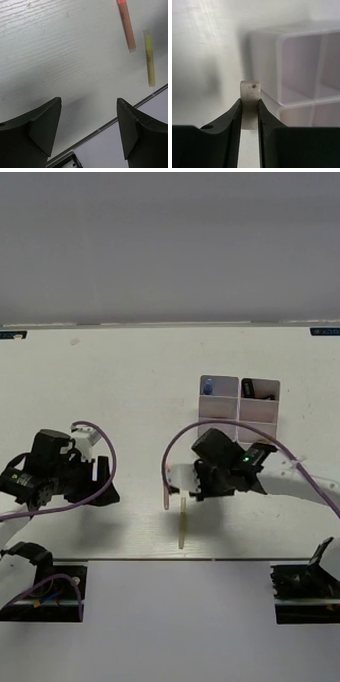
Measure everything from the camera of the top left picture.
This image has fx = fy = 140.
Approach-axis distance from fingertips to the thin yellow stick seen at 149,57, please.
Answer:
about 13.1 centimetres
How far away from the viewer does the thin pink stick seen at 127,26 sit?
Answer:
about 22.6 centimetres
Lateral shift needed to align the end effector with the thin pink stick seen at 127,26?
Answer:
right 6.0 centimetres
